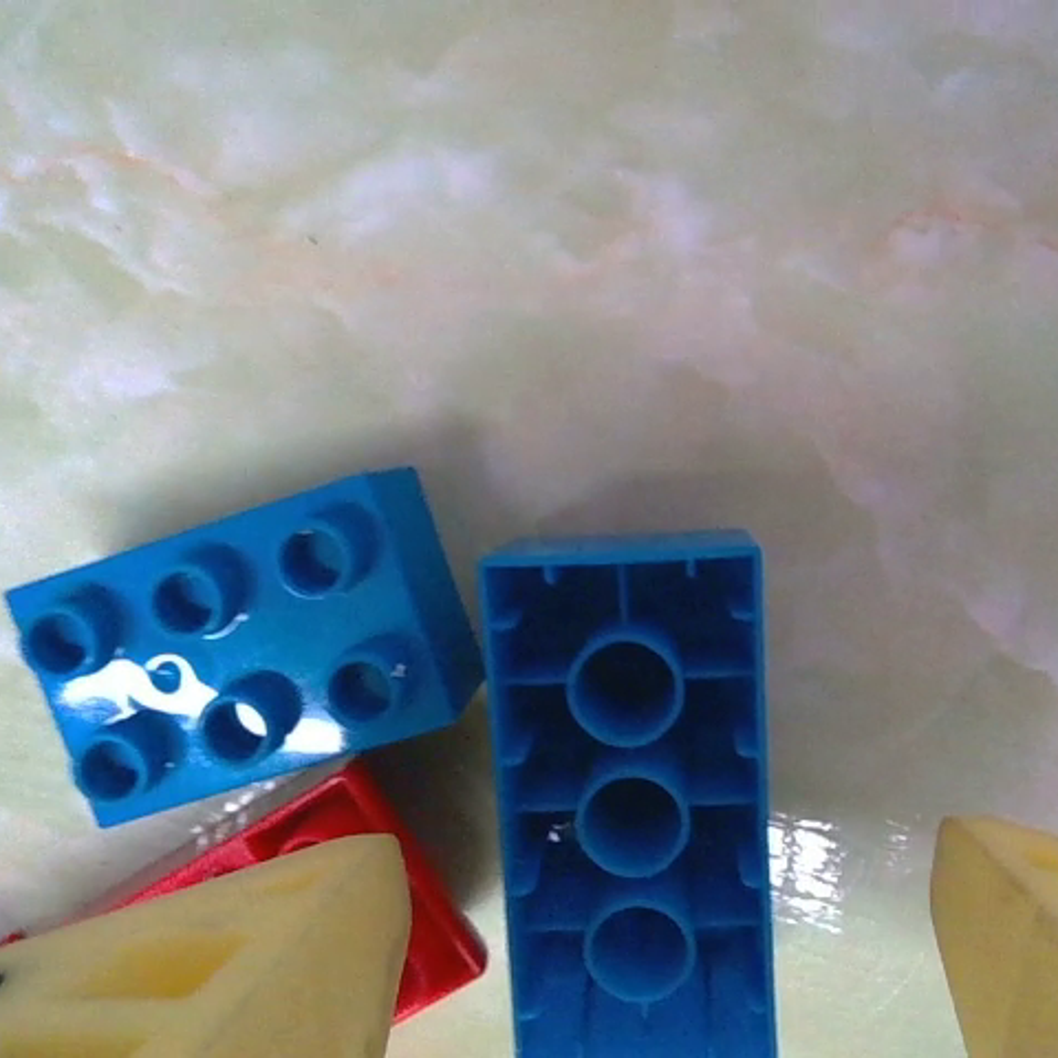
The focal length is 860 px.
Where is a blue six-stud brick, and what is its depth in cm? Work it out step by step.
Pixel: (239, 649)
Endpoints: (50, 712), (454, 584)
Span in the image = √((454 − 50)² + (712 − 584)²) = 424 px
True span ≈ 5.1 cm
Distance = focal length × true span ÷ span in the image = 860 × 5.1 ÷ 424 = 10.3 cm
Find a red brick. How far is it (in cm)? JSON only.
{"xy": [444, 937], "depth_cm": 11.0}
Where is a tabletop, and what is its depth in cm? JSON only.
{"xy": [933, 331], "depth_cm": 11.4}
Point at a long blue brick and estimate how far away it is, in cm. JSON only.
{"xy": [629, 796], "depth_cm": 10.3}
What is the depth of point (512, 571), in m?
0.098
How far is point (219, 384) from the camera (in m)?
0.118
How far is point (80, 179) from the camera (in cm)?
11.5
